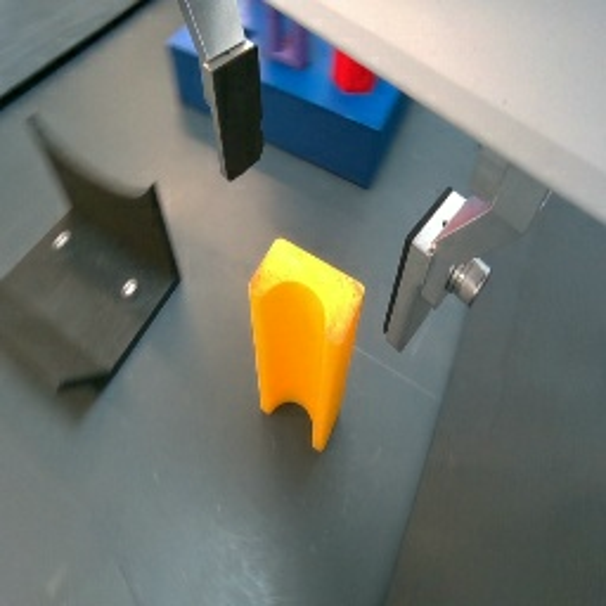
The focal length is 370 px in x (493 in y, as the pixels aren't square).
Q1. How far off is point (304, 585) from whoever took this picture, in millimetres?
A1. 205

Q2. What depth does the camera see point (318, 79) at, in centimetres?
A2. 34

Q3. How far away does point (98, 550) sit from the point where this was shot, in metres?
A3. 0.21

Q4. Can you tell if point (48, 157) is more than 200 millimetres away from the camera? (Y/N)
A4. Y.

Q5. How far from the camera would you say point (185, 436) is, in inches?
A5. 10

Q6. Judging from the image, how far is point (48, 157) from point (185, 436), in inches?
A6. 8

